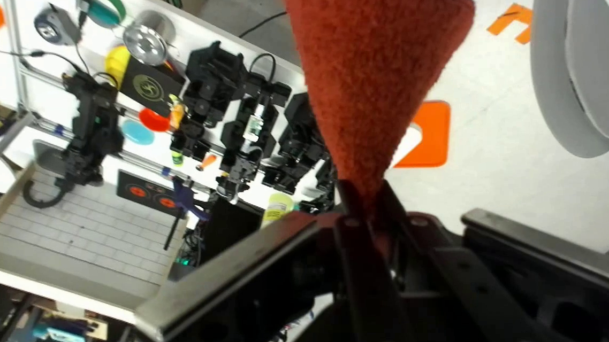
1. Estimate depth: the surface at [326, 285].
about 0.4 ft
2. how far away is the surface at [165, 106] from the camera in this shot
about 3.2 ft
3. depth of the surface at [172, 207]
about 4.8 ft
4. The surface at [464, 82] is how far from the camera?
about 5.3 ft
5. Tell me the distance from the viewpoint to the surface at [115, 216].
about 4.9 ft
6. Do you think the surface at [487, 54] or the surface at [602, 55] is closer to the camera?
the surface at [602, 55]
